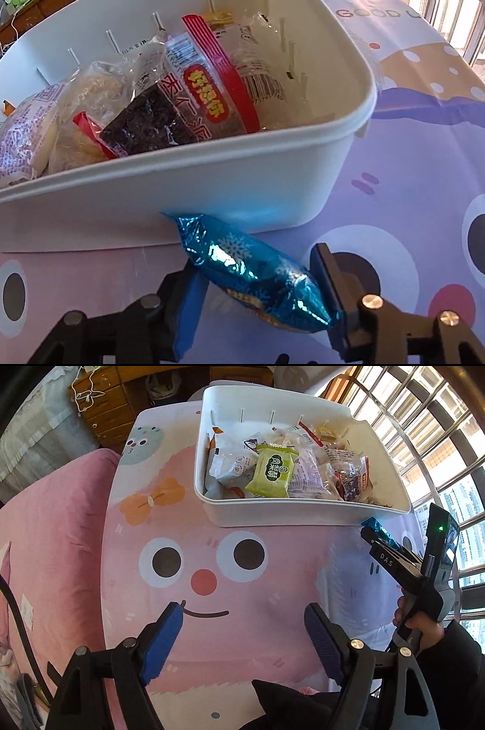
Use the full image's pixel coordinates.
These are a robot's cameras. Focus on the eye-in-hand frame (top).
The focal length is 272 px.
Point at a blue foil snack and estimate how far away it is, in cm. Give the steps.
Pixel: (255, 268)
Edges: (235, 299), (272, 246)
Apparent size = sqrt((272 - 235)^2 + (299 - 246)^2) = 65 px
Real size: about 2.3 cm
Distance = focal length * real size / apparent size = 272 * 2.3 / 65 = 9.6 cm
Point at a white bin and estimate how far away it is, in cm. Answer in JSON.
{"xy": [215, 184], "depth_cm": 7.8}
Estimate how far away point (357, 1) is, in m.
0.27
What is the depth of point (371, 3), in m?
0.26
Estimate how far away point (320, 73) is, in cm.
11.5
